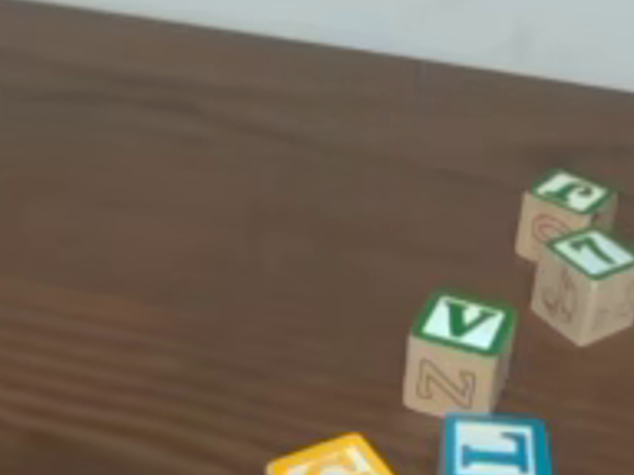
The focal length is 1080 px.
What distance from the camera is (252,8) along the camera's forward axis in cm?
63.8

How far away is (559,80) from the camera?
609 millimetres

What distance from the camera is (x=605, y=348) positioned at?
39.5 cm

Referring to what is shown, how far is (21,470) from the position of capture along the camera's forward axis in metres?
0.336

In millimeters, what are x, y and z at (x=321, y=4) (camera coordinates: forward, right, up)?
(627, 4, 135)

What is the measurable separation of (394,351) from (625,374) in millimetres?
85

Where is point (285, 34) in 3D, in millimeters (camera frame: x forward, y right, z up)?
(641, -17, 120)

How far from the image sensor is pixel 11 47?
0.605m

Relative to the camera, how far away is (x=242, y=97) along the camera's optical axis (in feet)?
1.857

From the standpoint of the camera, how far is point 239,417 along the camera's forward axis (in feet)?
1.176

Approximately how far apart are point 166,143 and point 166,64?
9.5cm

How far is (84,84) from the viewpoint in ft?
1.877

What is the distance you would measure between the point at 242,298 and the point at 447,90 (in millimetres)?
224

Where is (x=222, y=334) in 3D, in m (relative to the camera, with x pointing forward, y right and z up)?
(0.395, -0.033, -0.035)

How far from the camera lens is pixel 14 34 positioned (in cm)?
62.4
